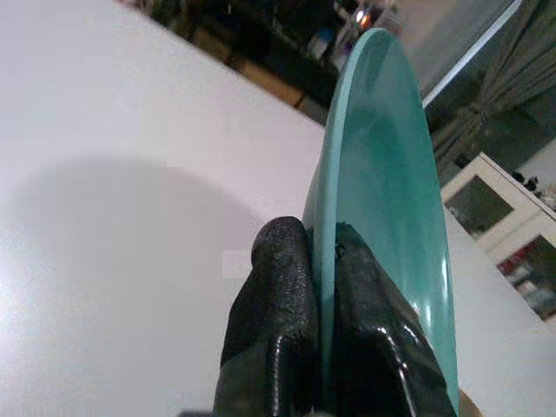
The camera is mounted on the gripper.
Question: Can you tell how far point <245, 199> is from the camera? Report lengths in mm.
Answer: 341

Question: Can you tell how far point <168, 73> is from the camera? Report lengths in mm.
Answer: 448

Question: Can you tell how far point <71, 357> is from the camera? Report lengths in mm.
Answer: 152

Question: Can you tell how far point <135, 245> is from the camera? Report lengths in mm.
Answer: 220

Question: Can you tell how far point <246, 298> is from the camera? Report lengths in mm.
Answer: 65

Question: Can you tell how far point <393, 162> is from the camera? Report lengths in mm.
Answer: 207

